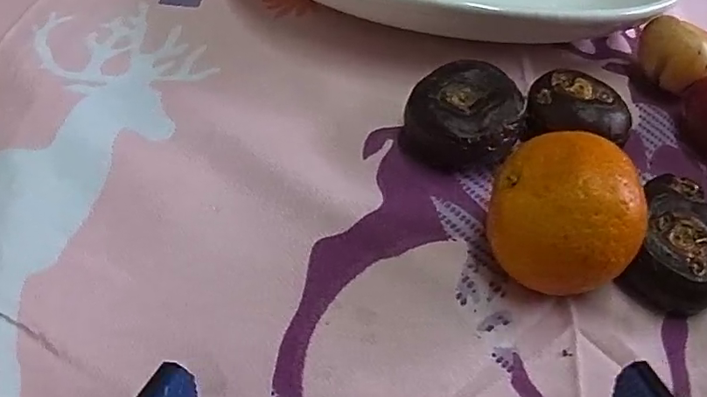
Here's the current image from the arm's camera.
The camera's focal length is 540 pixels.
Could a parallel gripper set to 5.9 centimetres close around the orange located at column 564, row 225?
yes
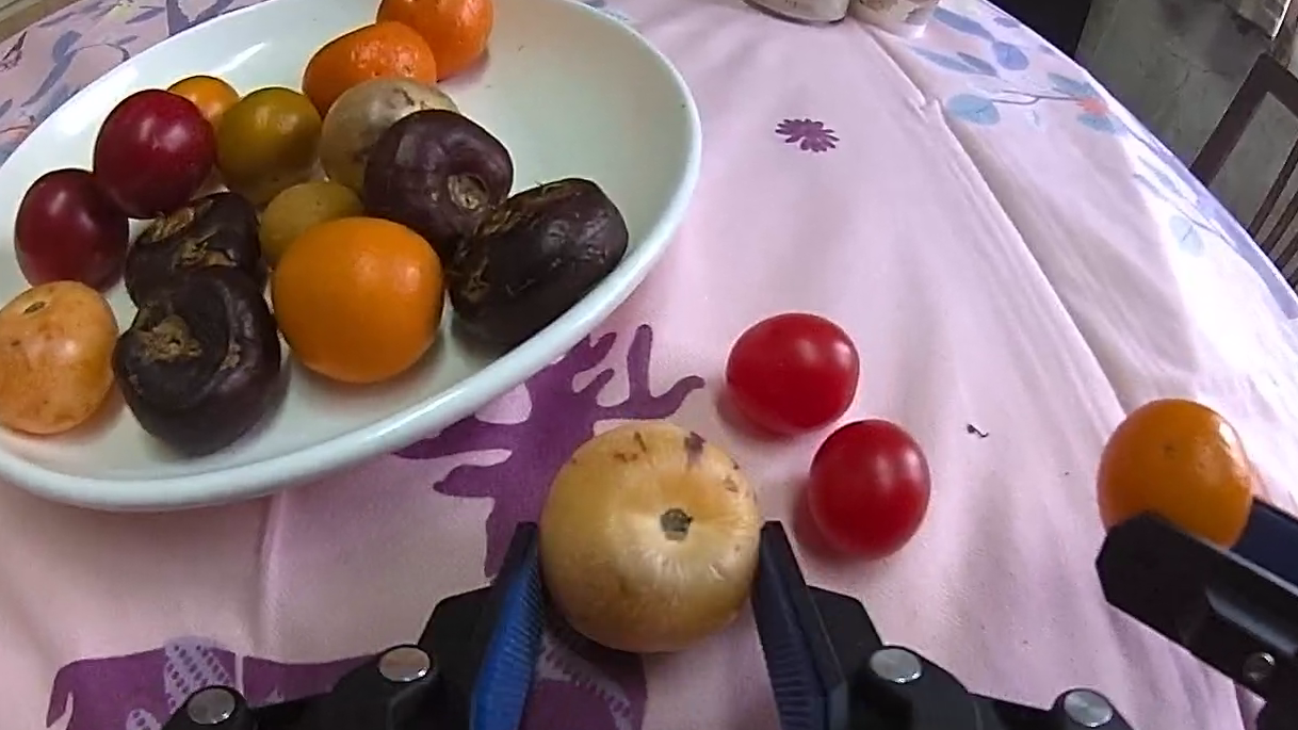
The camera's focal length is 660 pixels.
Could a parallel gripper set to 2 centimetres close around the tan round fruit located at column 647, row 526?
no
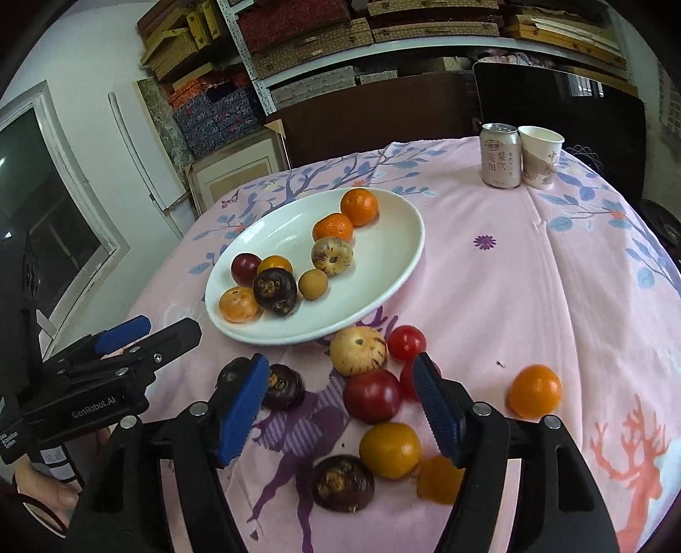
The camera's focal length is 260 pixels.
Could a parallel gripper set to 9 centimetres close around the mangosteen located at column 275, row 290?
yes
